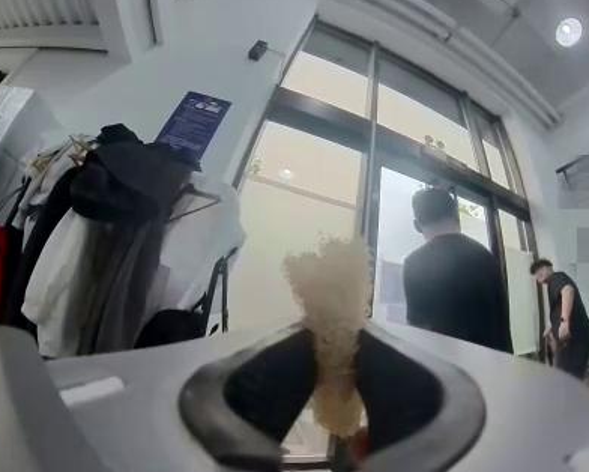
range delta the surface at [319, 41] minus the surface at [241, 283] (metres): 0.83
the surface at [338, 104] observed depth (metres): 1.94
camera range to the surface at [236, 48] (metres): 1.39
the surface at [141, 262] camera distance (metres): 0.66
the surface at [236, 48] ↔ the surface at [241, 283] distance (metres): 1.68
